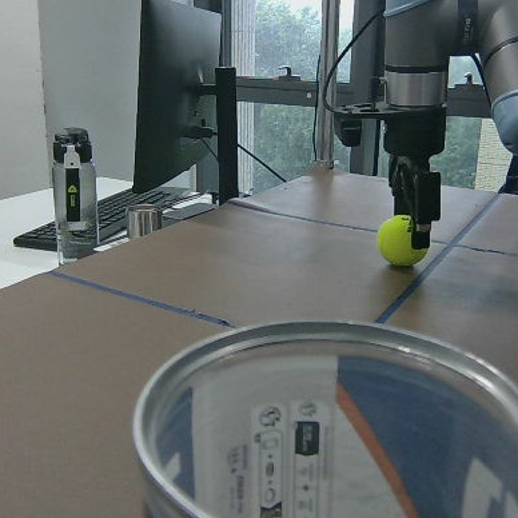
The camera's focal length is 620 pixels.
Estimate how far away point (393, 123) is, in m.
0.695
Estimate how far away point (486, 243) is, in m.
0.916
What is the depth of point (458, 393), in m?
0.159
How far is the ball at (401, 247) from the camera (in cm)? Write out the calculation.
Physical size ≈ 6.5 cm
Edges: (387, 219), (410, 264)
Apparent size = √((410 - 387)² + (264 - 219)²) = 51 px
Depth = focal length · physical size / apparent size = 620 · 6.5 / 51 = 79.0 cm
